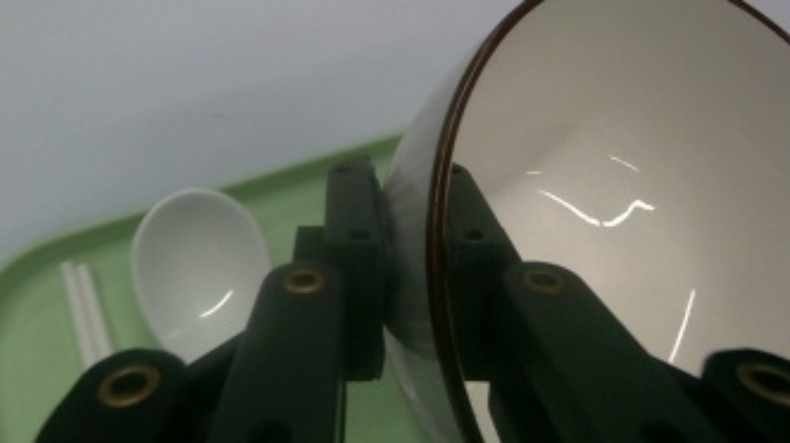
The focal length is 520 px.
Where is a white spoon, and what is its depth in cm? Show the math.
Location: (191, 267)
Endpoints: (138, 299), (264, 236)
Apparent span = √((264 − 138)² + (299 − 236)²) = 141 px
Actual span ≈ 4.5 cm
Depth = focal length × actual span ÷ apparent span = 520 × 4.5 ÷ 141 = 16.6 cm
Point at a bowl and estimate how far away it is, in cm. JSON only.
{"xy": [627, 203], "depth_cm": 13.9}
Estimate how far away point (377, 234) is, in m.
0.08
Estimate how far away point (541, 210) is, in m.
0.14
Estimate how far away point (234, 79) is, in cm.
23.1
